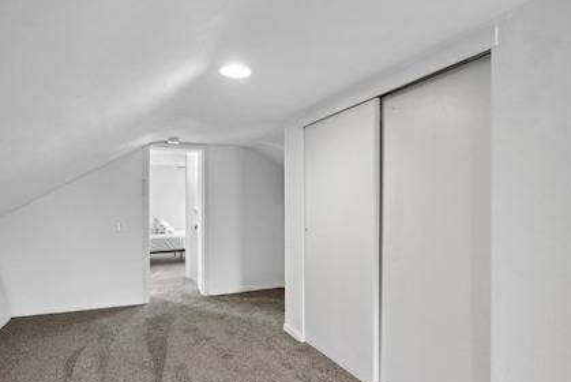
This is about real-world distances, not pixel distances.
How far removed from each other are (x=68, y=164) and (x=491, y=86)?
10.2 feet

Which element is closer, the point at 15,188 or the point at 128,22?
the point at 128,22

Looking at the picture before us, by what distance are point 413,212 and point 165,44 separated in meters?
1.53

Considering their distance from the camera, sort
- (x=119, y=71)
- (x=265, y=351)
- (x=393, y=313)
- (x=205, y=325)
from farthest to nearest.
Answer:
(x=205, y=325) → (x=265, y=351) → (x=393, y=313) → (x=119, y=71)

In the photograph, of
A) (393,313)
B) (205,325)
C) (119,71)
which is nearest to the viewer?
(119,71)

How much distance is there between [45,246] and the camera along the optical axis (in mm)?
4140

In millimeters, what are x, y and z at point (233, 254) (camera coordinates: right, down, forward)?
(-695, 870, 5051)

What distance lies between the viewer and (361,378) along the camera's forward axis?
8.01ft

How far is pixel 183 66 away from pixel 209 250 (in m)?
3.23

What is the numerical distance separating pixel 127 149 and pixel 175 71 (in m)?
2.36

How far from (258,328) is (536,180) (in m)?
2.81

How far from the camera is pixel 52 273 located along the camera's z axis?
416cm

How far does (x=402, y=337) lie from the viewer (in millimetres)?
2193

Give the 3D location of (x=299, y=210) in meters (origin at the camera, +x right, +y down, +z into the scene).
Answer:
(0.13, 0.19, 3.37)

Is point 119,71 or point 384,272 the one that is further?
point 384,272

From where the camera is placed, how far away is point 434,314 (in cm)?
197

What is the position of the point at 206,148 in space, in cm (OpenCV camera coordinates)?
(-101, -53, 495)

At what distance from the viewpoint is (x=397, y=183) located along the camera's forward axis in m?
2.30

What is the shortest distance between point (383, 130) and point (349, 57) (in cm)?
57

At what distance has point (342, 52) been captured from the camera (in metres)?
1.99

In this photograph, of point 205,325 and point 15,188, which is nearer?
point 15,188

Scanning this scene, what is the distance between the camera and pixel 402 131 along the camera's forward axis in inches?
89.5

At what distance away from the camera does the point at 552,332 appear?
4.39 ft
